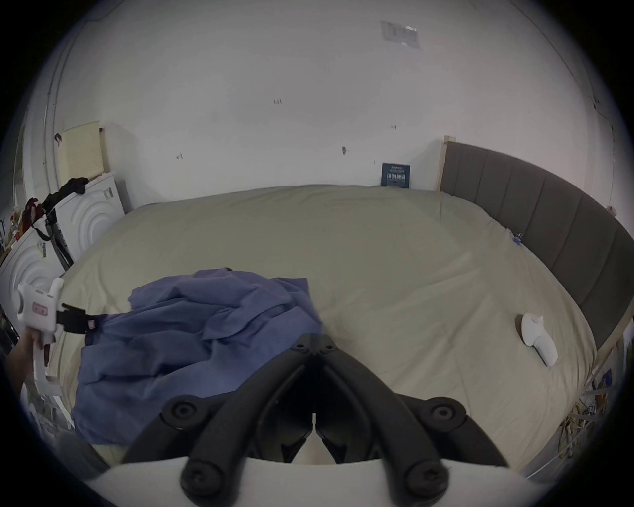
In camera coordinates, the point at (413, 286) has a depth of 31.7 centimeters.
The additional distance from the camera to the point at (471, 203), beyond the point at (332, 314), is 34.3 centimeters.
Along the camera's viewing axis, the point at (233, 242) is 45.5 centimeters out.
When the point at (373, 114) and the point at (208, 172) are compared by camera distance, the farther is the point at (208, 172).
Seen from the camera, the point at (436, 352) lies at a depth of 21.0 centimeters.
